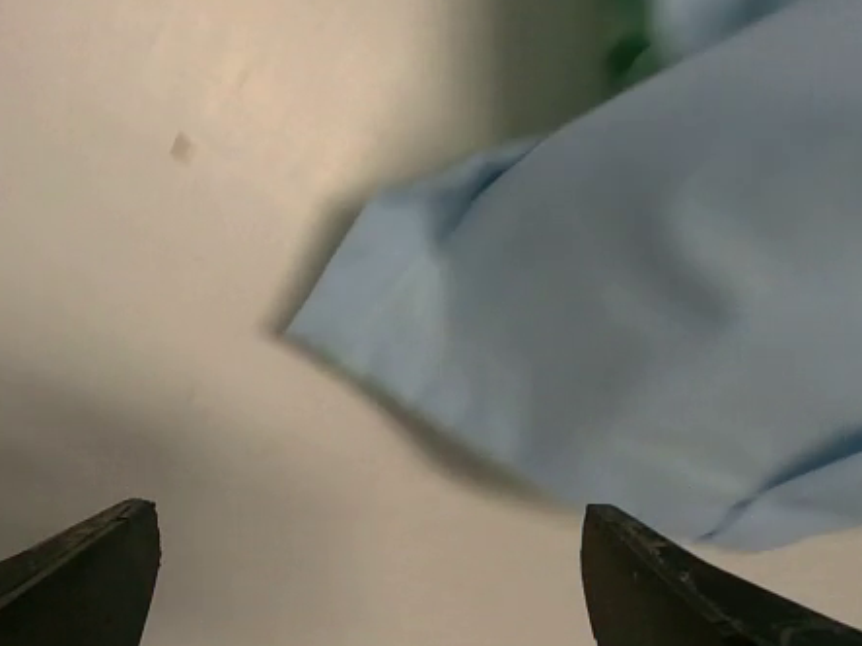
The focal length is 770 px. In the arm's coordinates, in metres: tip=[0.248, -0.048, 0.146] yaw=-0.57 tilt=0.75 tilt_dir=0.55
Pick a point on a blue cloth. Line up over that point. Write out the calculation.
Blue cloth: pixel (726, 310)
Where the gripper would land: (242, 405)
Error right in the picture ≈ 0.108 m
Error up in the picture ≈ 0.037 m
Picture right, in the arm's axes = (cos(yaw), sin(yaw)) = (cos(-0.57), sin(-0.57)) = (0.842, -0.540)
Picture up, in the arm's axes = (-sin(yaw), cos(yaw)) = (0.540, 0.842)
Move = error right * picture right + error up * picture up = 0.108 * (0.842, -0.540) + 0.037 * (0.540, 0.842) = (0.111, -0.027) m
Target = tip + move = (0.248, -0.048) + (0.111, -0.027) = (0.359, -0.075) m
Distance to move = sqrt(0.111^2 + (-0.027)^2) = 0.114 m
Already lined up (within 0.02 m)? 0.114 >= 0.02, so no
